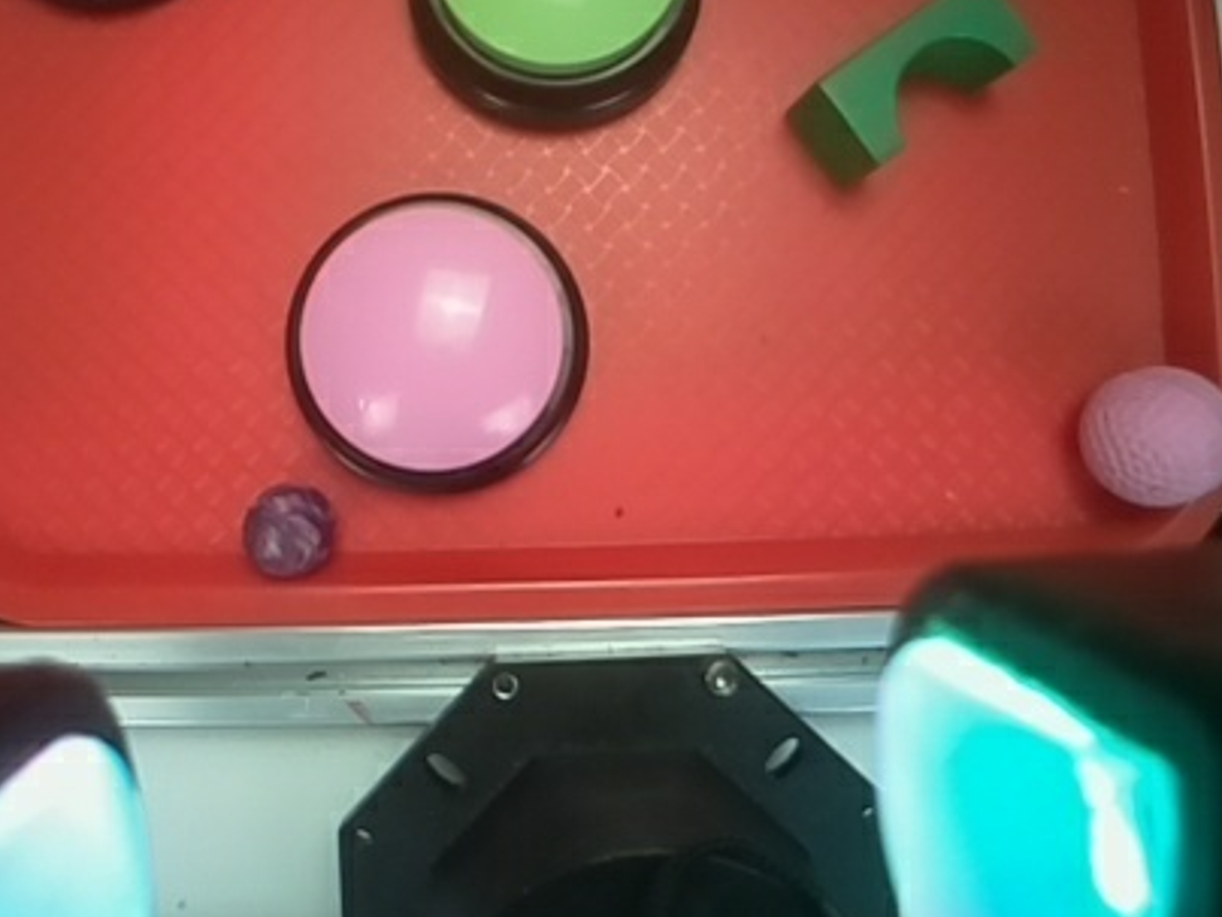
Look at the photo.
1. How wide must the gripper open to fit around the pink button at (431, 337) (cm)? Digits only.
8.0
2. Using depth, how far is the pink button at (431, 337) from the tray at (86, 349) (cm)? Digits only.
11.4
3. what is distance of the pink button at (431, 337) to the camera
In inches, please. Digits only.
10.5
